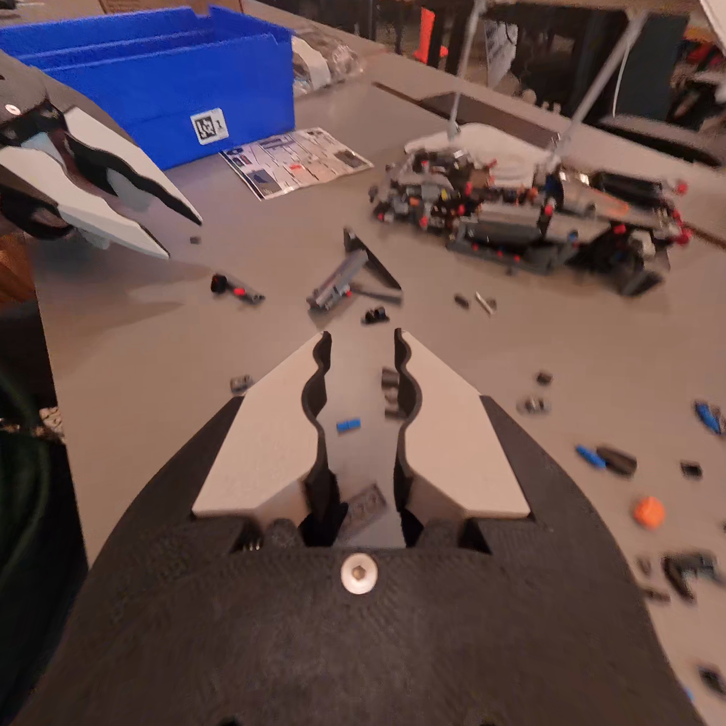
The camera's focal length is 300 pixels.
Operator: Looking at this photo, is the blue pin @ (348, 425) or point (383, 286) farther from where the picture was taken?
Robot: Point (383, 286) is further.
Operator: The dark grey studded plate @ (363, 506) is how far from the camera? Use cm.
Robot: Looks like 17.3cm.
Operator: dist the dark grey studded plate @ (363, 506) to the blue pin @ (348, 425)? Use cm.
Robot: Around 4.9cm.
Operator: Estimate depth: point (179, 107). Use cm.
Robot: Close to 35.1cm.
